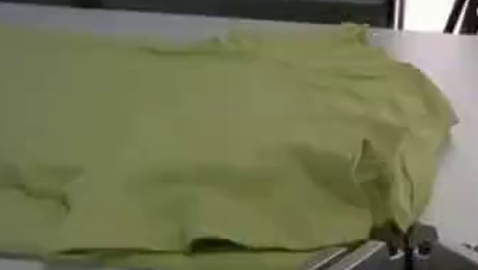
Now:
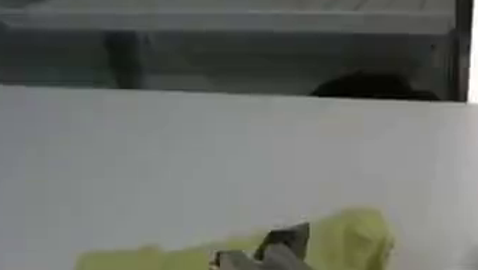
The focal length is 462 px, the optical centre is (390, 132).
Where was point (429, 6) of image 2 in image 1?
out of view
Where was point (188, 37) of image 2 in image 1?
[154, 3]
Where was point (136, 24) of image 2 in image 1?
out of view
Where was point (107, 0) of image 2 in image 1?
out of view
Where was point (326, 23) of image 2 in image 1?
out of view
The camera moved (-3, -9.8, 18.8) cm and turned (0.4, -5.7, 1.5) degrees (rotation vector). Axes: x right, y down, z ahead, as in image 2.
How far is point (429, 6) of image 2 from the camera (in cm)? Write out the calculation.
Match in image 1: out of view, so can't triangulate
Estimated depth ≈ 83.7 cm
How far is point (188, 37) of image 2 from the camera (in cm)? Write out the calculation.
Match in image 1: (154, 3)
Lens distortion: small
Without the rotation = (154, 3) rotated by (-0.4, 5.7, -1.5) degrees = (207, 17)
Shift in y = 17 - 37 = -20 px
Pixels from centre = 17 - 132 = -115 px
Depth = (focal length * move down - pixels from centre * move ahead) / shift = (462 * (-9.8) - (-115) * 18.8) / (-20) = (-4527.6 - (-2162)) / (-20) = -2365.6 / (-20) = 118.3 cm
